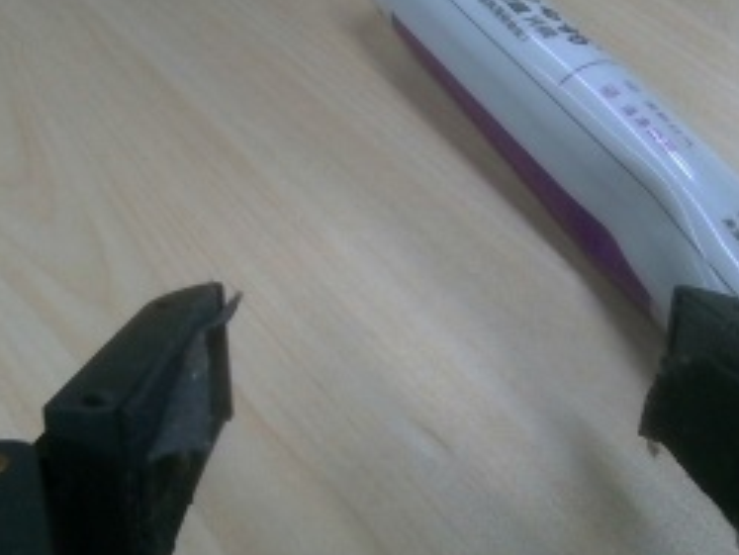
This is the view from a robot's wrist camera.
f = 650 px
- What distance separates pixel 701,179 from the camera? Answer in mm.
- 119 millimeters
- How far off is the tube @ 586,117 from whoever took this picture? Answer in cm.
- 13 centimeters
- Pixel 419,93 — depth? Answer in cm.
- 17 centimeters
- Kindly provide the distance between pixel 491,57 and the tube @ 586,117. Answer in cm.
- 3 centimeters
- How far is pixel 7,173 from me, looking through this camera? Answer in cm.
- 17 centimeters
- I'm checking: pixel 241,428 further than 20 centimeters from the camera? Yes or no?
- no
